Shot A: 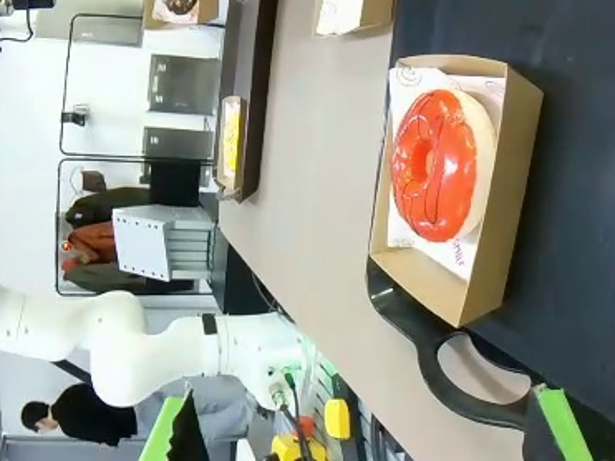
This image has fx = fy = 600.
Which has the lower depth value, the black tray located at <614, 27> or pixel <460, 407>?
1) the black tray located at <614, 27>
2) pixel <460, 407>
1) the black tray located at <614, 27>
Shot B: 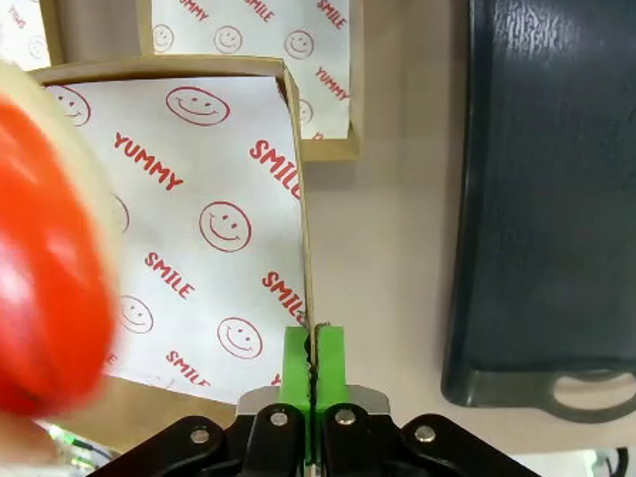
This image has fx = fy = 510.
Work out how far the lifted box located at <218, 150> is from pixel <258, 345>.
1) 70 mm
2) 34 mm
1) 70 mm
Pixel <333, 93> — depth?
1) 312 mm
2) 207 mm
1) 312 mm
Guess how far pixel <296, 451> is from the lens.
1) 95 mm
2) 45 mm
1) 95 mm
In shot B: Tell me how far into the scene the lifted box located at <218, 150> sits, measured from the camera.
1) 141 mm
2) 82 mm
1) 141 mm
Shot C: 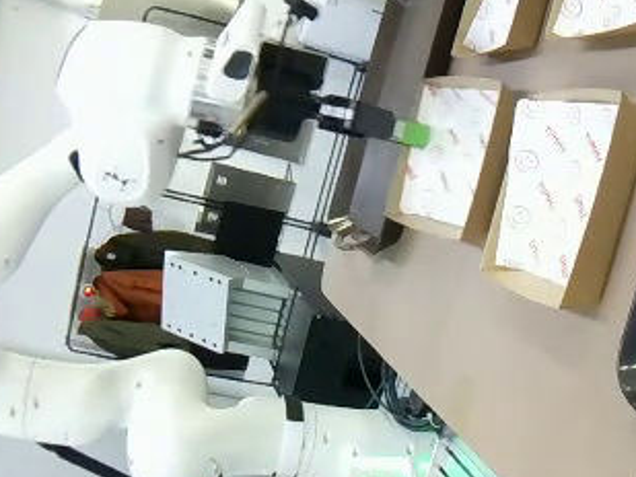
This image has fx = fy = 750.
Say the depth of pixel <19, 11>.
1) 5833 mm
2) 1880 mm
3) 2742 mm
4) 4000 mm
4) 4000 mm
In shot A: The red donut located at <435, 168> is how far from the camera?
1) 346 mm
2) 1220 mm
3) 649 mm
1) 346 mm
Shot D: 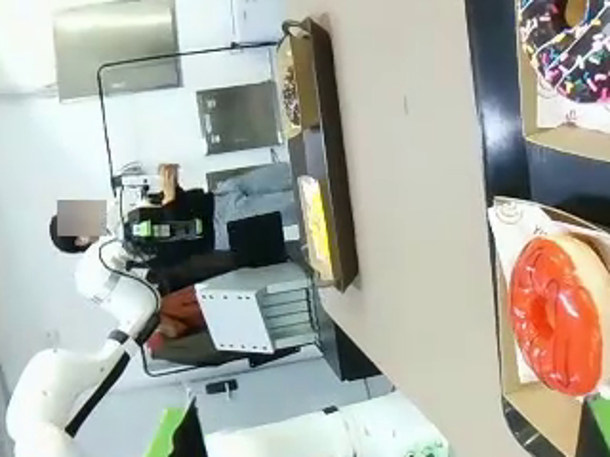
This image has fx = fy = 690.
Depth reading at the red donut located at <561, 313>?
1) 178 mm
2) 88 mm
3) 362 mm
3) 362 mm
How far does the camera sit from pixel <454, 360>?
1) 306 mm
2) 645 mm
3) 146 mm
2) 645 mm
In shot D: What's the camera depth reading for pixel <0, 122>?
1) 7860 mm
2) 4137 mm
2) 4137 mm
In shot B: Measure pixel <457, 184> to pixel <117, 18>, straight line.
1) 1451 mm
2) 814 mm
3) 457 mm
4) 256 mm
4) 256 mm
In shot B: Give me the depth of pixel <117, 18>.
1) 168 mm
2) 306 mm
2) 306 mm
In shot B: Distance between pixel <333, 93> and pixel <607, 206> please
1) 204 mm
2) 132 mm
1) 204 mm
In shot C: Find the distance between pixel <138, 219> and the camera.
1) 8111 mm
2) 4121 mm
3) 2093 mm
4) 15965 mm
2) 4121 mm
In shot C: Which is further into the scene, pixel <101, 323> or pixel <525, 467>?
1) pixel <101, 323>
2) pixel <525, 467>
1) pixel <101, 323>
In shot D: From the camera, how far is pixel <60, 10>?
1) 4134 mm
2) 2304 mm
1) 4134 mm
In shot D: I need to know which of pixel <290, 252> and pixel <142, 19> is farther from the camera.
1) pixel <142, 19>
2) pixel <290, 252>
1) pixel <142, 19>
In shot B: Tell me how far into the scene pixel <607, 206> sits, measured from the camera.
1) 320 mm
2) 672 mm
1) 320 mm
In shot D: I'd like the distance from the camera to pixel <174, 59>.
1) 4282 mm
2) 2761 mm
1) 4282 mm
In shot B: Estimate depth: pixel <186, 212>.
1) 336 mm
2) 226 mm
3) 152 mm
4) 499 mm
3) 152 mm
